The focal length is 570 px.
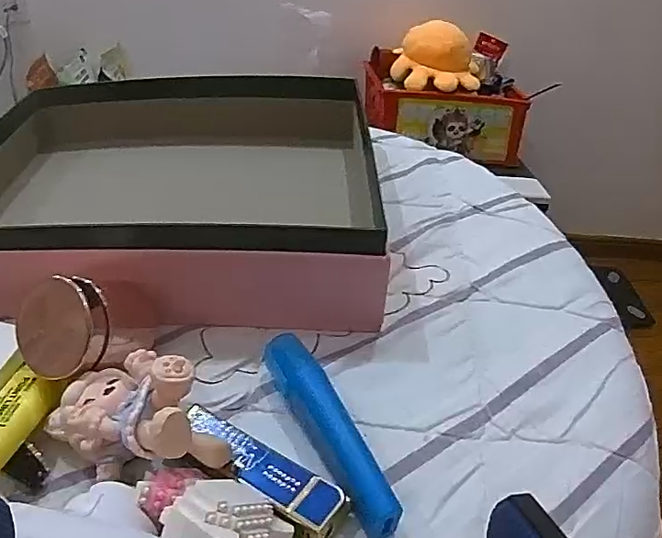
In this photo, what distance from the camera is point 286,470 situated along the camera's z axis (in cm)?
20.5

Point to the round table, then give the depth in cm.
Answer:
[488,353], 28.1 cm

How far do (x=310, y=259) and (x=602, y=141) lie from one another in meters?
1.46

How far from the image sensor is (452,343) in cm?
28.6

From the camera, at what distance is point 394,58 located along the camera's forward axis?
46.41 inches

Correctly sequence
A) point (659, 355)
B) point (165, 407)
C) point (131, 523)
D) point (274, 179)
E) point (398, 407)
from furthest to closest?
point (659, 355) > point (274, 179) > point (398, 407) > point (165, 407) > point (131, 523)

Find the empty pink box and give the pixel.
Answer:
[158, 280]

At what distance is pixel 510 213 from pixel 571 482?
0.734 ft

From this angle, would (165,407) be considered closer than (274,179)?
Yes

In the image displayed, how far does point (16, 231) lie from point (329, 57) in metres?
1.10

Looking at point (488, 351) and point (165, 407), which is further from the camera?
point (488, 351)

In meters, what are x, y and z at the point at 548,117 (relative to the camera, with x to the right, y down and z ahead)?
(0.579, -0.408, 1.386)

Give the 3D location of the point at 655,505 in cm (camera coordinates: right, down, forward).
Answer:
(15.8, 10.4, 22.0)

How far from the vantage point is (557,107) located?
4.500ft

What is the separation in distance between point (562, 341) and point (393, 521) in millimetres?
153

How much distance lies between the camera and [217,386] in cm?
25.5

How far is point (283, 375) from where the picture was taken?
246 mm

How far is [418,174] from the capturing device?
0.43 metres

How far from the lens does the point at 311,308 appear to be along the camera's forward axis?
0.927 ft
